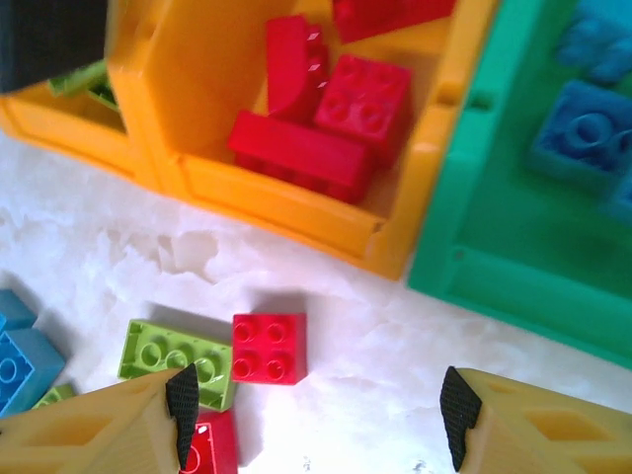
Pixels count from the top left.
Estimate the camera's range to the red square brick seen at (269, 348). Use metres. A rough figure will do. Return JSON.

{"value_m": 0.18}

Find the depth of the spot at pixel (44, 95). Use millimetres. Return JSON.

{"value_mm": 215}

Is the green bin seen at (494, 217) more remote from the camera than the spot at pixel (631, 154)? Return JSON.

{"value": true}

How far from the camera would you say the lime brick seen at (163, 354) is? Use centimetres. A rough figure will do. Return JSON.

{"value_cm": 20}

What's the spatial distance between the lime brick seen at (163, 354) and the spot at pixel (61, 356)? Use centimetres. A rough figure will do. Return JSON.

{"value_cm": 8}

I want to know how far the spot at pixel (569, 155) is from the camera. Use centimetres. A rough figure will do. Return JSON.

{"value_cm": 16}

